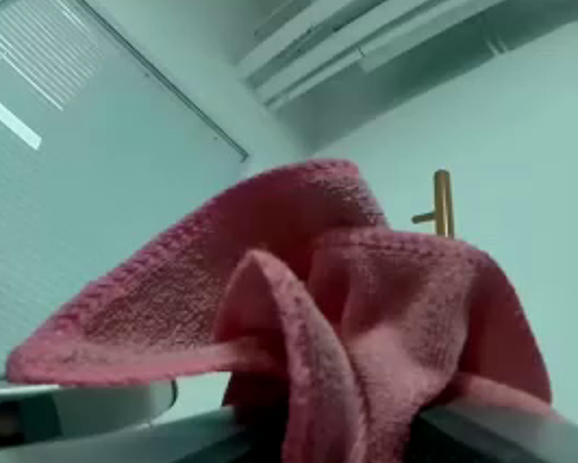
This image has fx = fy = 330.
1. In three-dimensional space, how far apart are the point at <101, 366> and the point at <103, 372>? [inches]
0.1
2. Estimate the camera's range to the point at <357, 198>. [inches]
4.1
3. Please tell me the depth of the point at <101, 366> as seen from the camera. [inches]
3.5
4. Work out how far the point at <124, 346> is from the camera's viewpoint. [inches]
3.8
